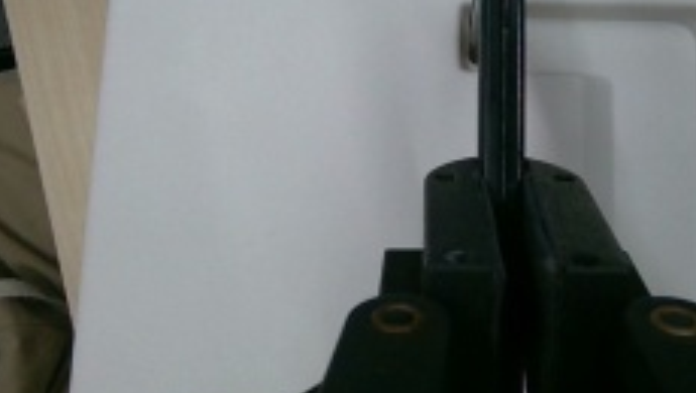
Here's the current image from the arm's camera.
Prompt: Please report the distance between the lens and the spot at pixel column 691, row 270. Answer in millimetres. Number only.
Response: 128

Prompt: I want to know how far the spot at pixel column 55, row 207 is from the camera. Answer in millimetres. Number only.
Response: 370

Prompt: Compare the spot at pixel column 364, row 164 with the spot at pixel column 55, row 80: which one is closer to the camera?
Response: spot at pixel column 364, row 164

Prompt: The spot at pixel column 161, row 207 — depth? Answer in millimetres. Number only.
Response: 144

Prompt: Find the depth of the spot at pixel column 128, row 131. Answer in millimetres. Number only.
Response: 147

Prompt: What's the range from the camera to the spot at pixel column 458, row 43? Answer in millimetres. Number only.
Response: 136

